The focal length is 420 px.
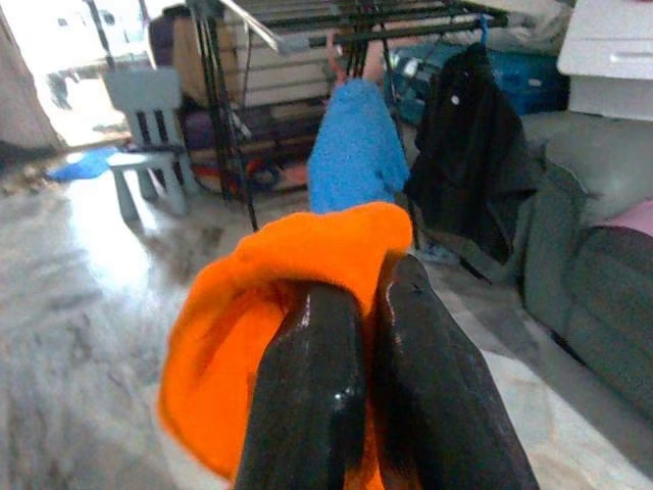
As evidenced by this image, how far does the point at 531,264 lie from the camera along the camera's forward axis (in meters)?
1.167

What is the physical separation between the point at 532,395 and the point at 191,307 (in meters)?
1.152

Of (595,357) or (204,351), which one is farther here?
(595,357)

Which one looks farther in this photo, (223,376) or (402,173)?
(402,173)

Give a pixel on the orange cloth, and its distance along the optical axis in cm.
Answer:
[235, 338], 9.1 cm

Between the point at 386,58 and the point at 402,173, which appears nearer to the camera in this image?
the point at 402,173

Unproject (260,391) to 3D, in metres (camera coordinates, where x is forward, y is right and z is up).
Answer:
(0.062, -0.010, -0.023)

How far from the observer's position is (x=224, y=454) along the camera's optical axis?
0.311 feet

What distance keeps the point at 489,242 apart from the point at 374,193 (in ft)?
1.162

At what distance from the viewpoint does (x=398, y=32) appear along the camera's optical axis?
78.1cm

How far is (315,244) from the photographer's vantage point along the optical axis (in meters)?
0.075

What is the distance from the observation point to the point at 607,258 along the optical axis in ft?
2.887

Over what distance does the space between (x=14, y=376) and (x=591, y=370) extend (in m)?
1.569

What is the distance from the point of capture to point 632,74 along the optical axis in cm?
99.5

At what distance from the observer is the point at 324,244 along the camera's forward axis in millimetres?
75

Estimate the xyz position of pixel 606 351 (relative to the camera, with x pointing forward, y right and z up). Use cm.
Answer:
(95.8, 65.0, -25.8)

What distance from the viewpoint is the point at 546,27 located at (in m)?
1.170

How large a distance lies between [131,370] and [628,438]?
1274 millimetres
